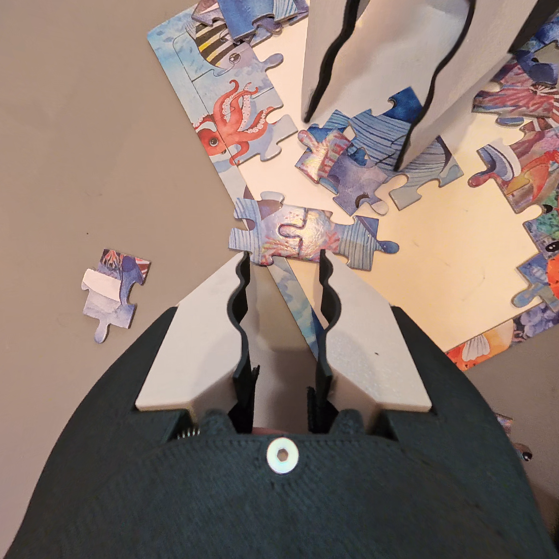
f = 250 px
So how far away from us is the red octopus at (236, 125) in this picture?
6.7 in.
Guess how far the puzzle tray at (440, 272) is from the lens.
6.0 in.
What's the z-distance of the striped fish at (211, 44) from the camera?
6.9 in.
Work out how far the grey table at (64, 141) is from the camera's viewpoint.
7.1 in.
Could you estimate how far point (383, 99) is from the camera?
6.4 in.
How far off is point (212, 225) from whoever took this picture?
6.6 in.
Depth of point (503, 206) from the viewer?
6.0 in.
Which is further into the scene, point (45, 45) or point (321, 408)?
Point (45, 45).
